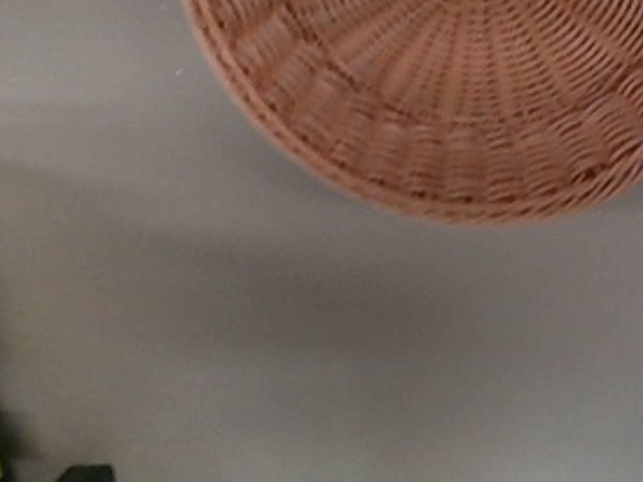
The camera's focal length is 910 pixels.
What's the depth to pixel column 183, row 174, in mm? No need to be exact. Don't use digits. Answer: Five hundred seventy-four millimetres
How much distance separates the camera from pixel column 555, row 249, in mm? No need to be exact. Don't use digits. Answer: Five hundred thirty-three millimetres
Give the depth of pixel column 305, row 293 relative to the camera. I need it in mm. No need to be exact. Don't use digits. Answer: Five hundred ninety-two millimetres
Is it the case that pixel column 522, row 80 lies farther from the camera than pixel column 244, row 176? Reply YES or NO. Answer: NO
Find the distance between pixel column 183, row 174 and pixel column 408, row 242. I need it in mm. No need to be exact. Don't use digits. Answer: One hundred forty-four millimetres
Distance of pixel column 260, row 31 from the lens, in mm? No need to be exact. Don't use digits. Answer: Four hundred eighty-four millimetres
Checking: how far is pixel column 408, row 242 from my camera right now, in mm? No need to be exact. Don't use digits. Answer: Five hundred fifty-six millimetres
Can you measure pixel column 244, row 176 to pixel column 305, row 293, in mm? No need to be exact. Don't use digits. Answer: Eighty-six millimetres
